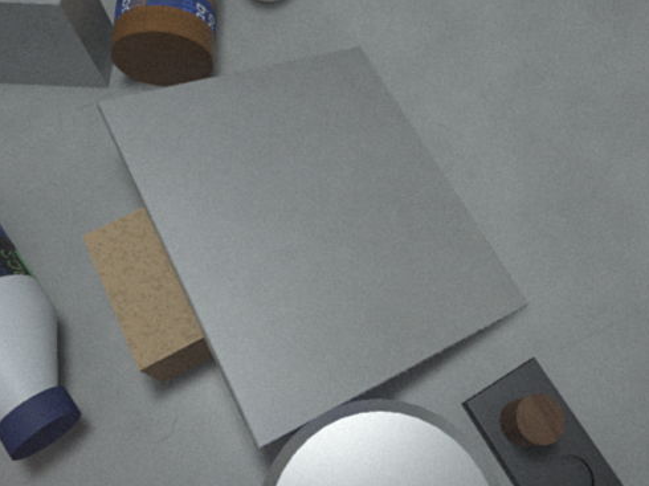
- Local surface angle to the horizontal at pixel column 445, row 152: 0°
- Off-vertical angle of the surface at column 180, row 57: 0°
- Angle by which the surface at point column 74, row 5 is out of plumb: 0°
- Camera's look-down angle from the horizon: 73°
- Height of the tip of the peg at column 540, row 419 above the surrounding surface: 3 cm
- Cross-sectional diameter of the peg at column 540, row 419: 2 cm
